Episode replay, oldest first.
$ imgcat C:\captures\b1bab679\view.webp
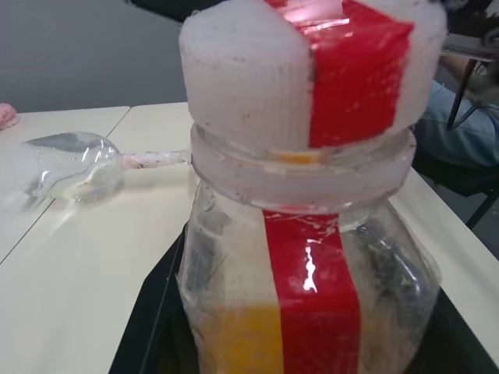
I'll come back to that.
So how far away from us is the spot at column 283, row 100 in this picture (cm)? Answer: 7.1 cm
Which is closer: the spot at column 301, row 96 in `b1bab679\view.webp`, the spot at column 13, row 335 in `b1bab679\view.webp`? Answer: the spot at column 301, row 96 in `b1bab679\view.webp`
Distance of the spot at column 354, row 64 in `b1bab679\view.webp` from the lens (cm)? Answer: 6.2 cm
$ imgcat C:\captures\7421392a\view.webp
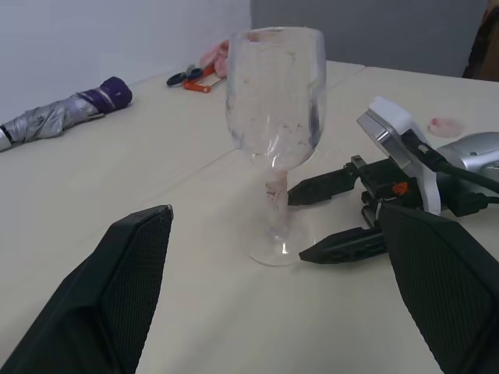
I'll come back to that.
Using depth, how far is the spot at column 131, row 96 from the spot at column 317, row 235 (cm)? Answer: 47.1 cm
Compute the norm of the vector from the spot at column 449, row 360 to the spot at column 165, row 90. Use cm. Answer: 68.0 cm
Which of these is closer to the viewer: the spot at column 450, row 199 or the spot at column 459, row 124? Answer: the spot at column 450, row 199
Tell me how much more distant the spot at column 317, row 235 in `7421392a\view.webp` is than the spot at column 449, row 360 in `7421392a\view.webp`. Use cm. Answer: 21.7 cm
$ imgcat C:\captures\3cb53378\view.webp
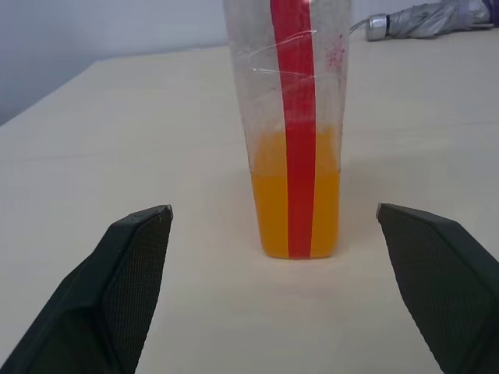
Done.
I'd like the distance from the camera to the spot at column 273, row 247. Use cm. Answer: 16.9 cm
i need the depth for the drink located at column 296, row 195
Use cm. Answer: 14.9 cm
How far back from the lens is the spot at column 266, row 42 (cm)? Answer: 12.1 cm
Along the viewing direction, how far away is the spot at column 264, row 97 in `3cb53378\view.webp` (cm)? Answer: 13.2 cm
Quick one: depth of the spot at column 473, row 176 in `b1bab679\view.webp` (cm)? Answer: 94.5 cm
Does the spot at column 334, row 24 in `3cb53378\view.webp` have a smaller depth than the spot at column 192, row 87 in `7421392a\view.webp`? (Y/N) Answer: Y
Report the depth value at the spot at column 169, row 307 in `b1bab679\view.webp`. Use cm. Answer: 6.1 cm
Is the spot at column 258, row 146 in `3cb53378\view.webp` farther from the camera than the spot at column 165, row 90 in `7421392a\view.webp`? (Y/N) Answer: N
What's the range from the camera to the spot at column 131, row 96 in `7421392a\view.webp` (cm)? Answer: 58.5 cm
